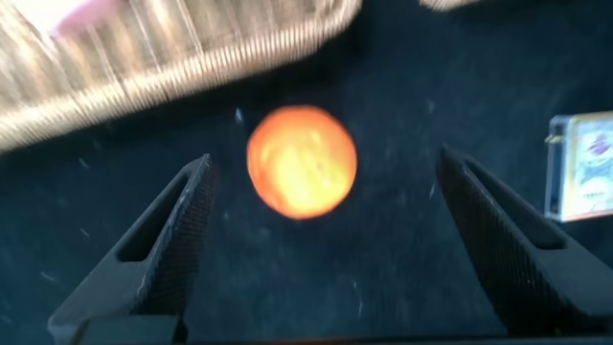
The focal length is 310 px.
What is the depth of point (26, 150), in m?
0.211
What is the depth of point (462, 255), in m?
0.293
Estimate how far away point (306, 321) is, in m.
0.274
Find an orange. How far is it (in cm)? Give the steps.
Pixel: (301, 148)
Endpoints: (302, 106), (302, 218)
Size in pixels = 218 − 106 = 112 px
Real size ≈ 7.0 cm
Distance from the camera = focal length × real size / size in pixels = 310 × 7.0 / 112 = 19.4 cm
